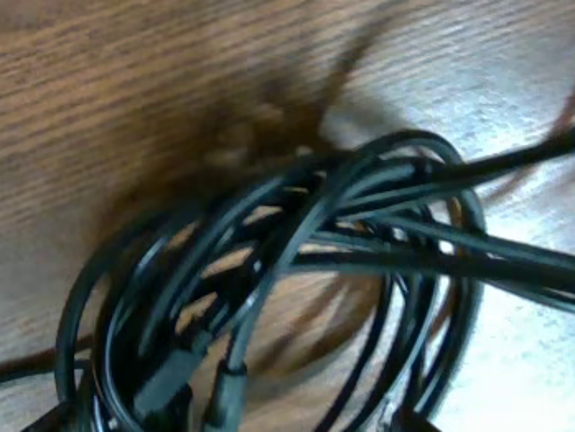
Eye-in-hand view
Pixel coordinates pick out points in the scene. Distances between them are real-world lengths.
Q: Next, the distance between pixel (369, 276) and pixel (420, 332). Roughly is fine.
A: About 2 cm.
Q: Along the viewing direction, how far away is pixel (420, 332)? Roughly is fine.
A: About 13 cm.
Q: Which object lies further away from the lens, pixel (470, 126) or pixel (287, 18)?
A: Pixel (470, 126).
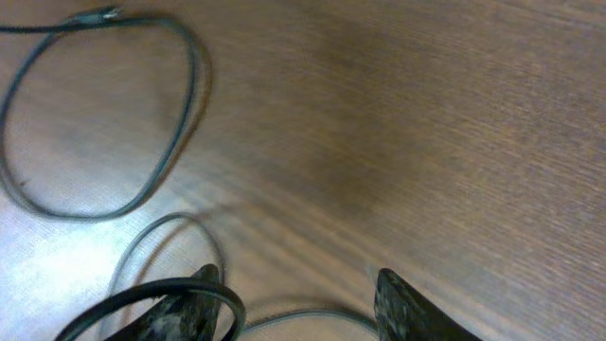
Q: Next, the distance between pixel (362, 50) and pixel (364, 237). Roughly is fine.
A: About 10 cm.
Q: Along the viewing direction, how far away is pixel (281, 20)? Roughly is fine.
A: About 18 cm.
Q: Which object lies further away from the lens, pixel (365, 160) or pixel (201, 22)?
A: Pixel (201, 22).
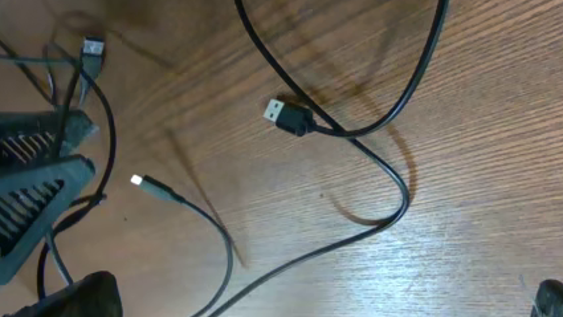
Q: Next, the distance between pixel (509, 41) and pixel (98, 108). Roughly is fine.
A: About 32 cm.
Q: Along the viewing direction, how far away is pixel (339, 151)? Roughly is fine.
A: About 23 cm.
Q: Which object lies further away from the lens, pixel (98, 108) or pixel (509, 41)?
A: Pixel (98, 108).
